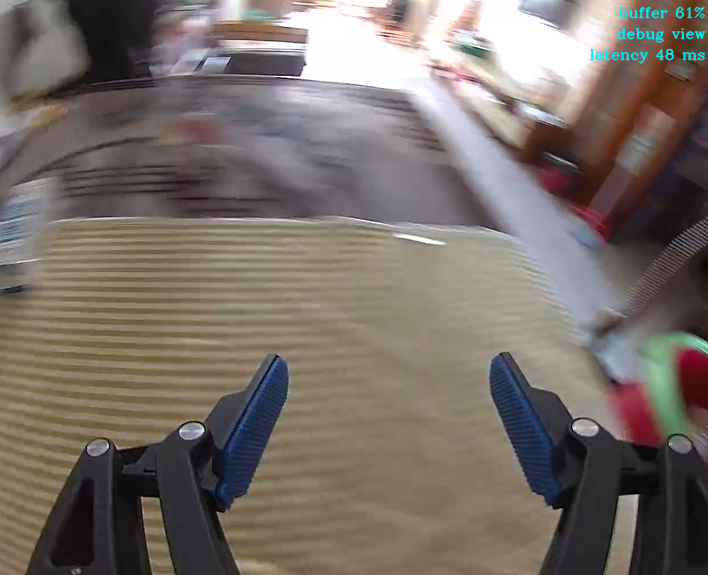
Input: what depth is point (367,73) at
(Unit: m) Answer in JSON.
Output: {"value_m": 2.811}
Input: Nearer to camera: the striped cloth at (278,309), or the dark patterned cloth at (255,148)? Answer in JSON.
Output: {"value": "striped cloth"}
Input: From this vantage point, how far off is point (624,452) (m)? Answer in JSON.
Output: {"value_m": 0.060}
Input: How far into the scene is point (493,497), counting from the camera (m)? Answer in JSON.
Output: {"value_m": 0.193}
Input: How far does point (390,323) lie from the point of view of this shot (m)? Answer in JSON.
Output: {"value_m": 0.269}
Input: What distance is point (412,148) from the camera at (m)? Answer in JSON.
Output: {"value_m": 0.460}
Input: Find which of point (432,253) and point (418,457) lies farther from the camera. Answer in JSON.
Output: {"value": "point (432,253)"}
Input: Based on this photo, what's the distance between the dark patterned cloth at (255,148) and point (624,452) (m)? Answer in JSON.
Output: {"value_m": 0.424}
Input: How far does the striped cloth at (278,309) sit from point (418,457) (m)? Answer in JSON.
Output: {"value_m": 0.143}
